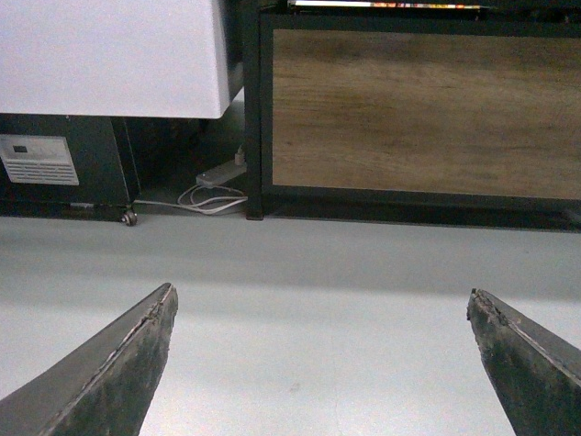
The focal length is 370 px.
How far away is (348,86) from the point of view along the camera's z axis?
0.869 metres

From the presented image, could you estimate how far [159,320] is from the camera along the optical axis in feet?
0.283

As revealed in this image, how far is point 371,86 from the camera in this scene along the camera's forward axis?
86.6cm

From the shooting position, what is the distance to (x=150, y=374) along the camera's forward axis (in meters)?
0.084

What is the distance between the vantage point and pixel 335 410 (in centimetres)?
61.9

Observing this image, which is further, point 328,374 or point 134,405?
point 328,374

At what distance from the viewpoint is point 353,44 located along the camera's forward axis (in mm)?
823

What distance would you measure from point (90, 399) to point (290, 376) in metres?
0.665

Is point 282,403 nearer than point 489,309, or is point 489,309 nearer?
point 489,309

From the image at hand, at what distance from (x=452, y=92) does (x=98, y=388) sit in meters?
0.957

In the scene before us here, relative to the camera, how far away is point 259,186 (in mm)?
1030

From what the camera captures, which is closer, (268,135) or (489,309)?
(489,309)

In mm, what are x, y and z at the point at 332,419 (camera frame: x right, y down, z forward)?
(71, 337, 605)

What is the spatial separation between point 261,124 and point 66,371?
91.0cm

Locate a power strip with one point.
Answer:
(221, 173)

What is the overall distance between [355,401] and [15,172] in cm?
107.8

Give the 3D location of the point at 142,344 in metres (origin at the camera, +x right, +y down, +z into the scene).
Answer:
(-0.032, 0.028, 0.080)

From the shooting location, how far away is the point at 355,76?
856 millimetres
